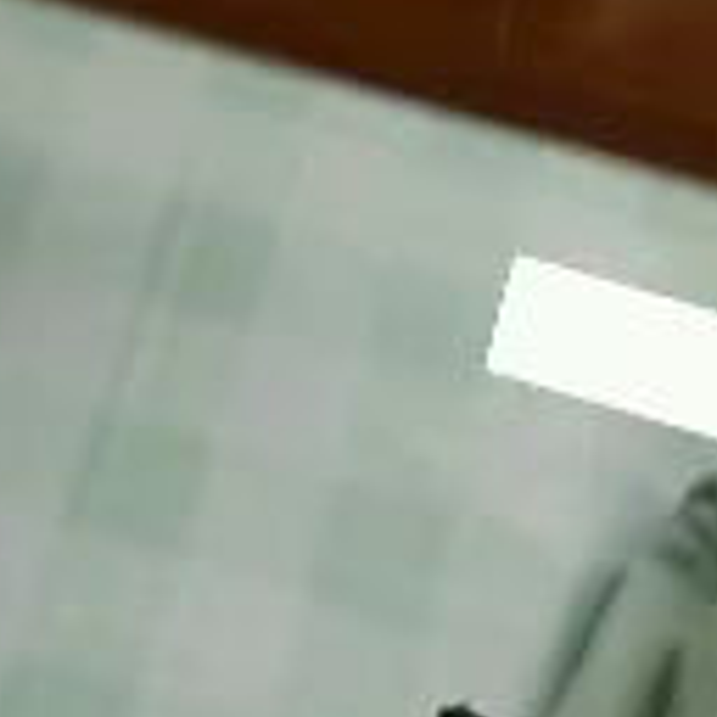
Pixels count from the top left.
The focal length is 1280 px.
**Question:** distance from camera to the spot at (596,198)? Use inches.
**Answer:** 18.8 inches.

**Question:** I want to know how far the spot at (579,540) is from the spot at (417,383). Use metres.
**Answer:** 0.072 metres.

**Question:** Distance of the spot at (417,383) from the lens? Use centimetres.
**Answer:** 42.7 centimetres.

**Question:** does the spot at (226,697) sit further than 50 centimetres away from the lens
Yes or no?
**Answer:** No.

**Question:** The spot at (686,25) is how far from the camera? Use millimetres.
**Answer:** 517 millimetres.

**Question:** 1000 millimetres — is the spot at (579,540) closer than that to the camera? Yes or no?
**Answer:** Yes.

